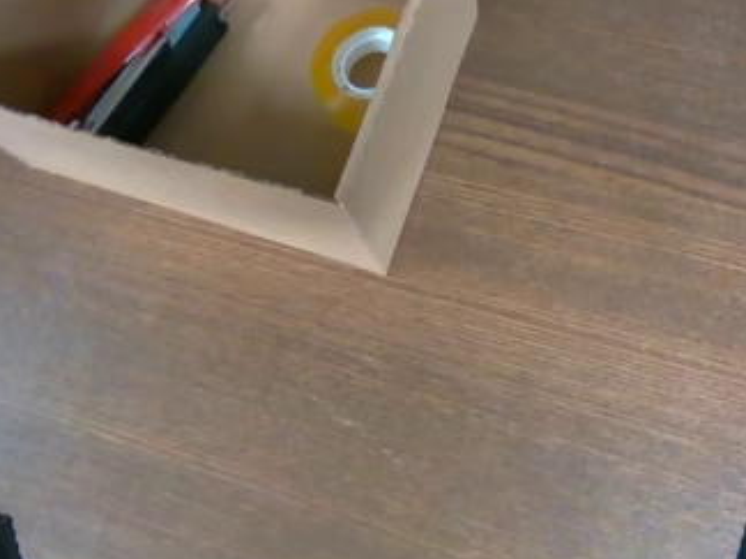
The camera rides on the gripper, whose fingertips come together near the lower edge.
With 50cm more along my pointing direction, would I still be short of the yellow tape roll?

No

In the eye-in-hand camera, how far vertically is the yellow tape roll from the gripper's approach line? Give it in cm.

Approximately 2.9cm up.

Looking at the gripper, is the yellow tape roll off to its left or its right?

Confirmed: left.

